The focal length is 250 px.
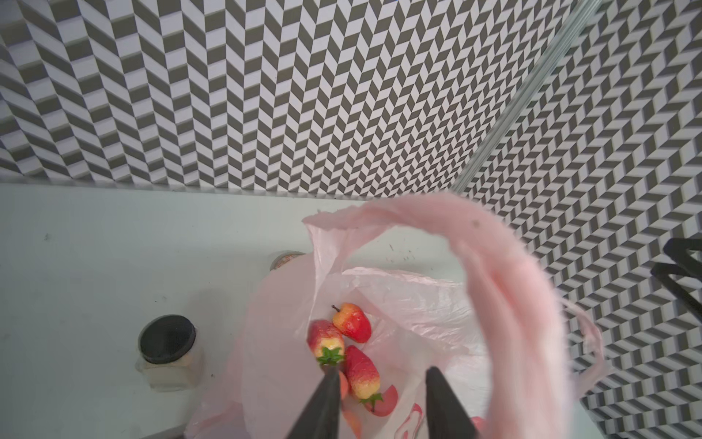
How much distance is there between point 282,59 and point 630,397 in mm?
936

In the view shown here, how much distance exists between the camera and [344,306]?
38.2 cm

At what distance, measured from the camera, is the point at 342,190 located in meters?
0.656

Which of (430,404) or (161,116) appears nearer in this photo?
(430,404)

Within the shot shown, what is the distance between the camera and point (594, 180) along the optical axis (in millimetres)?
553

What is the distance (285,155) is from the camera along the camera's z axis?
1.718 ft

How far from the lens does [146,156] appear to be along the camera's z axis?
42.5 cm

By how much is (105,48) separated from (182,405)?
439 mm

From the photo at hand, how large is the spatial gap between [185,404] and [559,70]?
0.926 meters

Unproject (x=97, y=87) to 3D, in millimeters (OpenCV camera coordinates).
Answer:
(-388, -196, 345)

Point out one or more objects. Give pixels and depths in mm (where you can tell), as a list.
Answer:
- fake fruits [358,365]: 342 mm
- small round orange ball [344,386]
- black lid [167,338]: 243 mm
- raised pink handle [505,289]

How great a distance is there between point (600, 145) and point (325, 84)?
0.595 meters

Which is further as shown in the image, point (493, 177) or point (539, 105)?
point (493, 177)

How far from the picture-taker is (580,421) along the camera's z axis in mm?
501

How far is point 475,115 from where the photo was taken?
2.124ft

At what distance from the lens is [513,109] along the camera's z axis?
2.177ft

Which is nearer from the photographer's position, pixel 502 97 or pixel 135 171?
pixel 135 171

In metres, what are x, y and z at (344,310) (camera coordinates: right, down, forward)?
(-0.045, 0.107, 0.380)
